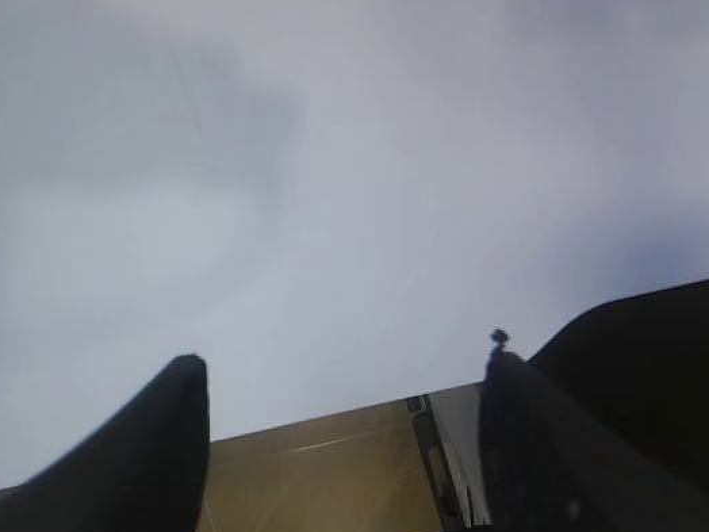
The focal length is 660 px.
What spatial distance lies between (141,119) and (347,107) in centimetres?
9.4

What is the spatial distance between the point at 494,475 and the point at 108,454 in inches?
2.44

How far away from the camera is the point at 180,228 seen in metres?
0.310

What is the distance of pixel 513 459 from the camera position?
10.4 centimetres

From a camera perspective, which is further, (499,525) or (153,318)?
(153,318)

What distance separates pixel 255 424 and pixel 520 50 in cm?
21.4

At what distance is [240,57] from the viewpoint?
29.1cm

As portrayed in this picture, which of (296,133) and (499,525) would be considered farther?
(296,133)

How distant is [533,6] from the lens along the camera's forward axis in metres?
0.284

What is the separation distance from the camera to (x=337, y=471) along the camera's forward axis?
129.2cm

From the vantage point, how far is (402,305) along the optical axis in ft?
1.040

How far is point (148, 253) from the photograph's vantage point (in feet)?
1.027

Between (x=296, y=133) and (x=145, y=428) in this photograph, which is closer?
(x=145, y=428)

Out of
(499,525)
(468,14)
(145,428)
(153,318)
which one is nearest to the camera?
(145,428)

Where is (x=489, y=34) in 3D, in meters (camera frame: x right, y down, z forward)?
(0.059, -0.101, 0.287)

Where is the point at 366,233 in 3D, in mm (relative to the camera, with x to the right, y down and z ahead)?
(5, -15, 309)

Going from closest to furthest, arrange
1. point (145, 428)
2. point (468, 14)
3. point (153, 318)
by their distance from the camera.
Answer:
point (145, 428)
point (468, 14)
point (153, 318)

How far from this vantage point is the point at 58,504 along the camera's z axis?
7.4 cm

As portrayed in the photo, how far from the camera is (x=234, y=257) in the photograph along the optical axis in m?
0.313

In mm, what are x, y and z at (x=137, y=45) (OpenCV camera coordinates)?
(-97, -98, 290)

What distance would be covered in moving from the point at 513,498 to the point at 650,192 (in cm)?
23.5

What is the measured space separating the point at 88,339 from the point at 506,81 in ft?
0.755

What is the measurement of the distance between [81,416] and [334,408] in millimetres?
126
